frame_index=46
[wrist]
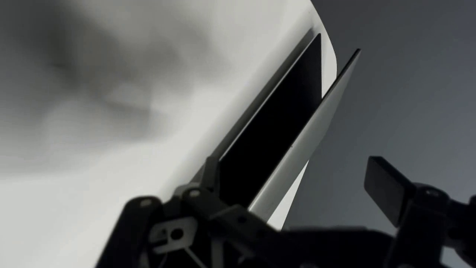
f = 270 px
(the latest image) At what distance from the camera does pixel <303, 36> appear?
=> 28.1 centimeters
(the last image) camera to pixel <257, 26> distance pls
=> 21.2 centimeters
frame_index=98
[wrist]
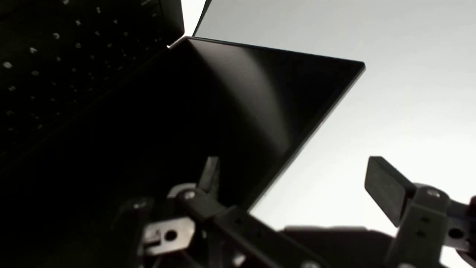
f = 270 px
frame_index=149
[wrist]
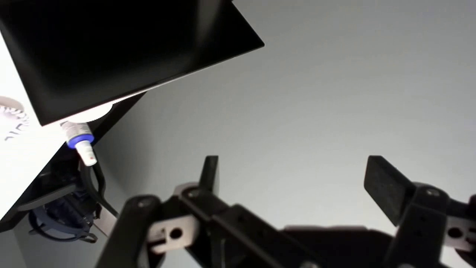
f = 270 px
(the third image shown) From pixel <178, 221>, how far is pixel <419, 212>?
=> 9.0 centimeters
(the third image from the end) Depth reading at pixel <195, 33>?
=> 16.6 centimeters
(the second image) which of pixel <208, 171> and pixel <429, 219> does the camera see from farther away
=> Pixel <208, 171>
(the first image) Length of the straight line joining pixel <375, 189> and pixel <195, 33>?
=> 13.7 centimeters
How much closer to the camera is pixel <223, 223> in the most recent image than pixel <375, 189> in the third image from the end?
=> 5.9 centimeters
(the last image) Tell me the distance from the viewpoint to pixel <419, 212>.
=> 9.6 centimeters
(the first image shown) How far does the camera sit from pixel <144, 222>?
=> 9.6 centimeters
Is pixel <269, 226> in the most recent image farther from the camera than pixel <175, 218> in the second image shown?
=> No
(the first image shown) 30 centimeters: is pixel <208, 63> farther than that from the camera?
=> No
